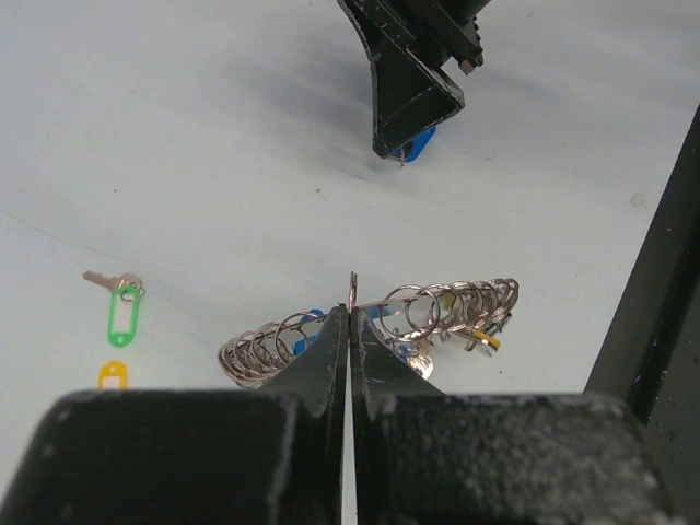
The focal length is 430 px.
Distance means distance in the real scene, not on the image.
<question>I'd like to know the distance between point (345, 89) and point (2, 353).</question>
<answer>36.2 centimeters.</answer>
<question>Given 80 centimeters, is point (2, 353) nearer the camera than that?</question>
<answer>Yes.</answer>
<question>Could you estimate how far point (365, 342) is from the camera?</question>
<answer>10.8 centimeters.</answer>
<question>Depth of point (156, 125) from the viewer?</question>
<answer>39.6 centimeters.</answer>
